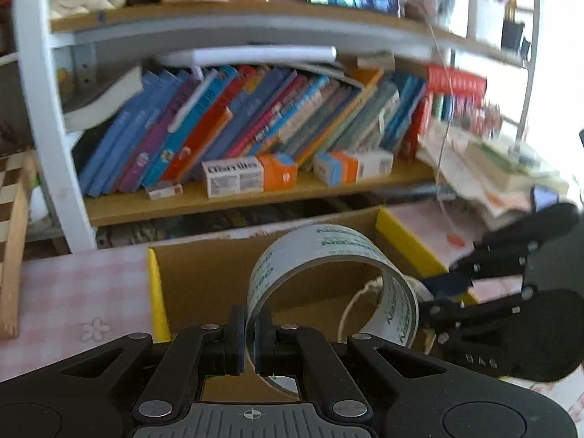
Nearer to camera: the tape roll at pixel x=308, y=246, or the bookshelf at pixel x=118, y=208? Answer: The tape roll, by the look of it.
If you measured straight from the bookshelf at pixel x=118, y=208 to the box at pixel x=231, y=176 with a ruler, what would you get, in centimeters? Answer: The distance is about 18.5 centimeters.
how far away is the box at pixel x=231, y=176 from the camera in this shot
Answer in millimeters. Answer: It's about 498 millimeters away.
